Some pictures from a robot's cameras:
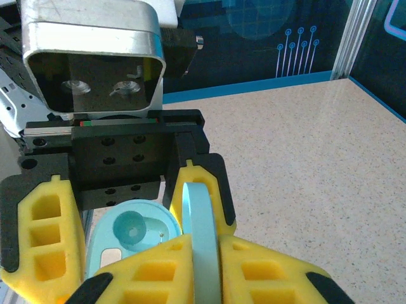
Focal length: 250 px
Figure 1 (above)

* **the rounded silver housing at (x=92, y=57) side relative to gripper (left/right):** Left
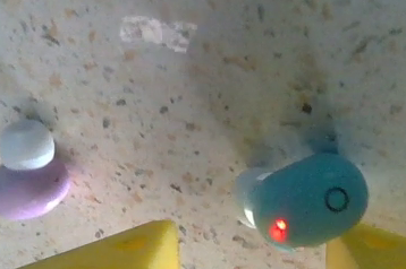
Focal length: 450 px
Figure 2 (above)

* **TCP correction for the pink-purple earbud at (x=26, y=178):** Left 5.2 centimetres, up 0.7 centimetres
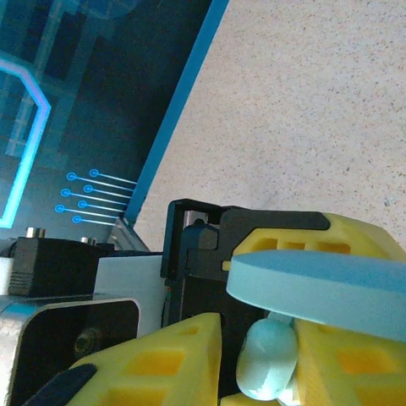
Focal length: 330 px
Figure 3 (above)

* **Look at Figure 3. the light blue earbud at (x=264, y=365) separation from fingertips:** 1.4 centimetres
